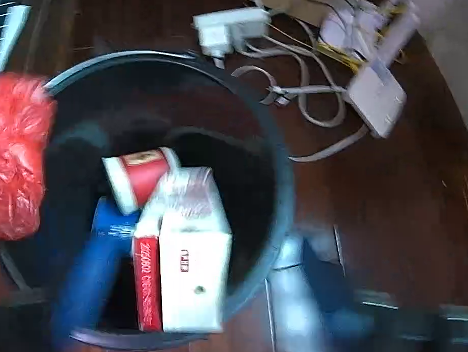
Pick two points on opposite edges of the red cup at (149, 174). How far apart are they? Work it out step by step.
True span ≈ 8.4 cm
Endpoints: (111, 187), (179, 165)
Span in the image = √((179 − 111)² + (187 − 165)²) = 71 px
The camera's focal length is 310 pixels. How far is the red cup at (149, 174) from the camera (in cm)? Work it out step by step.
Distance from the camera = focal length × true span ÷ span in the image = 310 × 8.4 ÷ 71 = 36.7 cm
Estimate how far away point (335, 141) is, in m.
0.520
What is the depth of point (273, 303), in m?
0.410
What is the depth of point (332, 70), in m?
0.576
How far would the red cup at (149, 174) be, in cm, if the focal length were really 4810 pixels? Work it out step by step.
Distance from the camera = focal length × true span ÷ span in the image = 4810 × 8.4 ÷ 71 = 569.1 cm
